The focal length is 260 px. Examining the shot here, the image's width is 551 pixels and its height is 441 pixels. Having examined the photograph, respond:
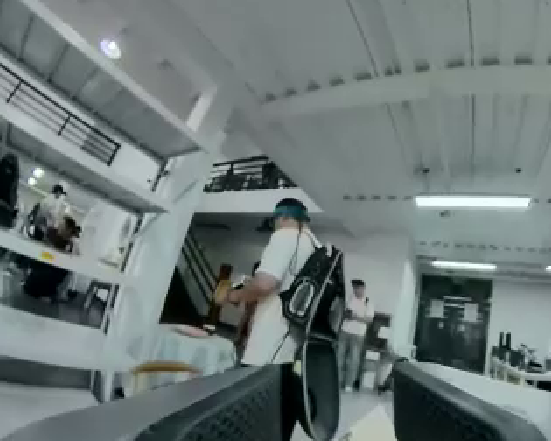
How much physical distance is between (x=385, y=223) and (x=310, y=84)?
3.001 meters

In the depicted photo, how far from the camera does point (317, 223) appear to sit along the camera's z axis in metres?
5.311

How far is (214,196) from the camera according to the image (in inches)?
228.30

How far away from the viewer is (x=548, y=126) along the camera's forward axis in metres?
1.469

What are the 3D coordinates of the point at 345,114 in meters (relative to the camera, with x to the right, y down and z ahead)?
(0.644, -1.040, 2.419)

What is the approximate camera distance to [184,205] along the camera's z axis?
66.54 inches

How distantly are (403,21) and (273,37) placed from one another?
3.203 ft

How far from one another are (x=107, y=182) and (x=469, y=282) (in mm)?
6576

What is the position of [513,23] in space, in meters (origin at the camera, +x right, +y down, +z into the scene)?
(1.392, -1.305, 1.020)

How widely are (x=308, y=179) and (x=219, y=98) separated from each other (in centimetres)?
169.1

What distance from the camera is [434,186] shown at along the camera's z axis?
2.932 meters

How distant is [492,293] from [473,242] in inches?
70.27

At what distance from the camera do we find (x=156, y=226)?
174.1cm

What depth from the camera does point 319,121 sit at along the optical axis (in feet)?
8.669

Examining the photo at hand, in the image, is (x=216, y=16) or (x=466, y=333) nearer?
(x=216, y=16)

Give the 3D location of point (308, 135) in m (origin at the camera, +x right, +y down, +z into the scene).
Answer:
(0.350, -0.961, 2.914)

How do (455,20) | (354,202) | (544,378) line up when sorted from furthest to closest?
1. (354,202)
2. (544,378)
3. (455,20)

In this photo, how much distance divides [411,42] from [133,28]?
210.4 centimetres

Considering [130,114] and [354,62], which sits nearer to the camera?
[130,114]

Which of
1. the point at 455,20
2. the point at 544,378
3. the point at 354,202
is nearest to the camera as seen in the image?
the point at 455,20

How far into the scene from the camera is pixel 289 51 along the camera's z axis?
77.46 inches

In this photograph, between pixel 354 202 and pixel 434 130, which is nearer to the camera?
pixel 434 130

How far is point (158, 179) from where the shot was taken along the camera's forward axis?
1942mm
